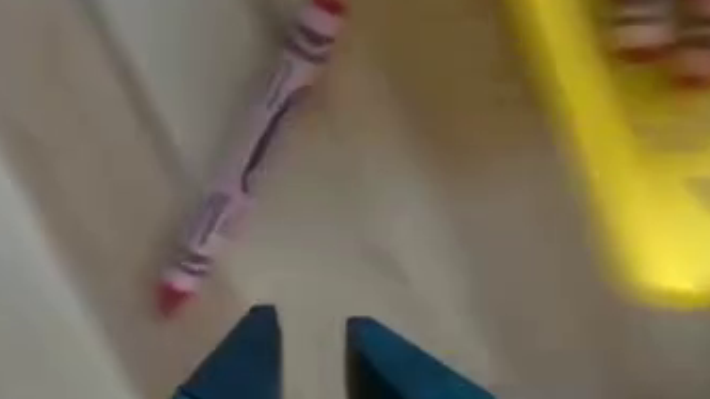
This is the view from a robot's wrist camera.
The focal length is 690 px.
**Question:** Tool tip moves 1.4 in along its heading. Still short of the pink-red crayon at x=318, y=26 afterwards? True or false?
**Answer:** true

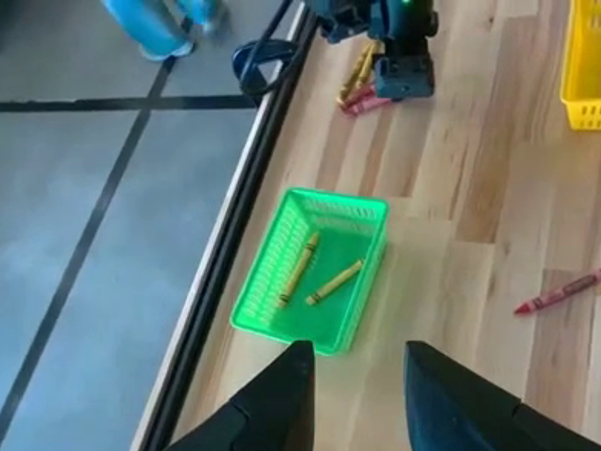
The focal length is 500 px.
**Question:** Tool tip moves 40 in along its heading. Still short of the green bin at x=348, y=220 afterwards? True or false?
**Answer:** false

